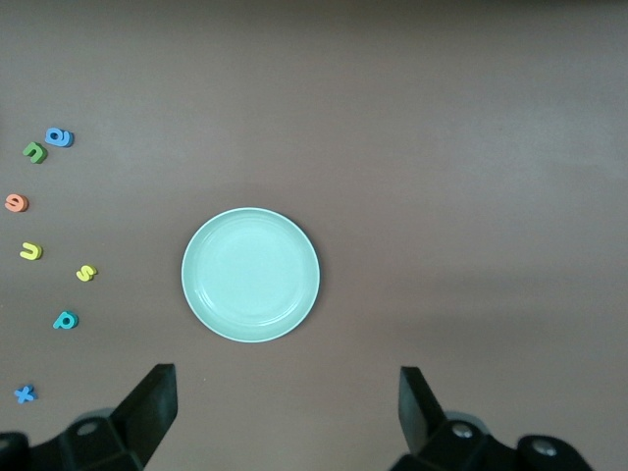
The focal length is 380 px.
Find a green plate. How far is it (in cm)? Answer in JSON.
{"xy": [250, 276], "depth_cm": 56.9}
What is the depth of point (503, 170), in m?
0.559
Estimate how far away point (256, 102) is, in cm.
54.5
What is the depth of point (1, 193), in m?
0.557
